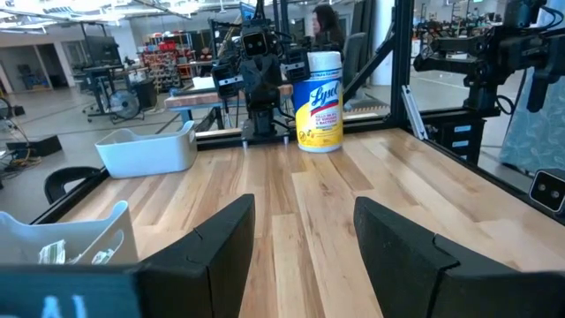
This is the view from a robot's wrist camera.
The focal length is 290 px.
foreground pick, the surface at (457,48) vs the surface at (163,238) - the surface at (163,238)
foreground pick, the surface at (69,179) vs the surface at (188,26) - the surface at (69,179)
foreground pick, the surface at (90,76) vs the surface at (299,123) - the surface at (299,123)
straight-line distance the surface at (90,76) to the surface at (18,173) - 1.72 metres
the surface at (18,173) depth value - 3.06 metres
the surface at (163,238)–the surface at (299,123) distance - 0.37 metres
